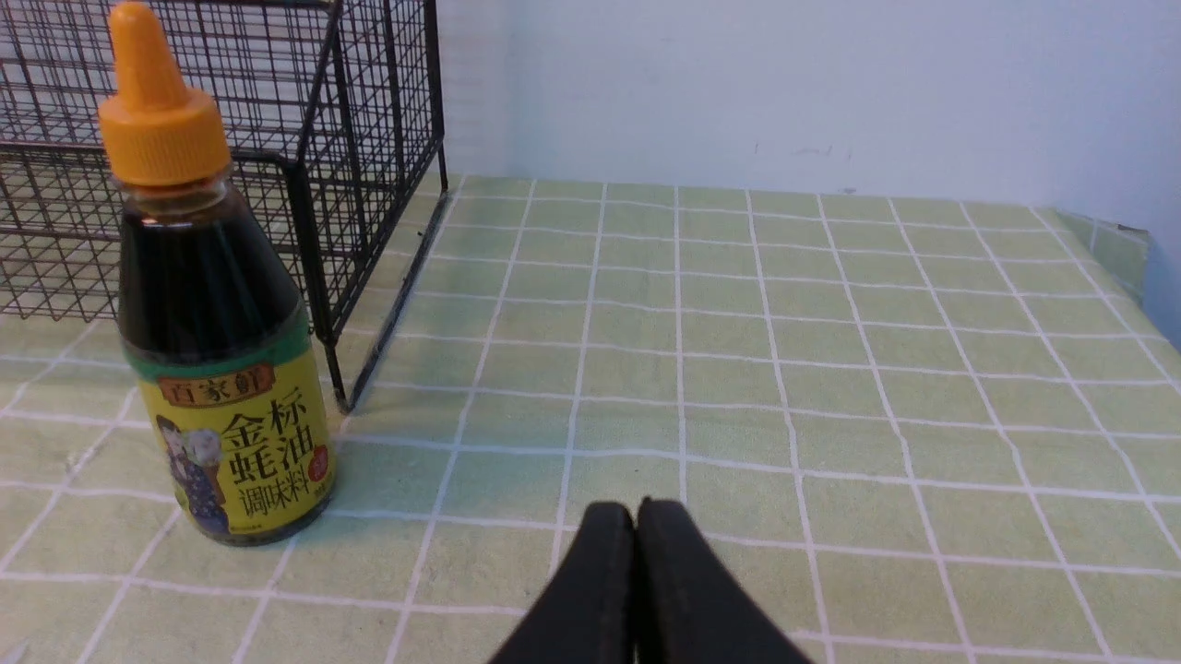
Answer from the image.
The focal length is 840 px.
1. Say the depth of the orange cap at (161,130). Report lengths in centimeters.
Its depth is about 22.9cm.
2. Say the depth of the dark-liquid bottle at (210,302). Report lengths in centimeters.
Its depth is about 25.7cm.
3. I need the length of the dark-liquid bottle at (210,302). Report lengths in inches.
Approximately 6.9in.
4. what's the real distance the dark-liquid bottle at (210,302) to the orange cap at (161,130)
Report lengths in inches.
Around 2.1in, point to point.
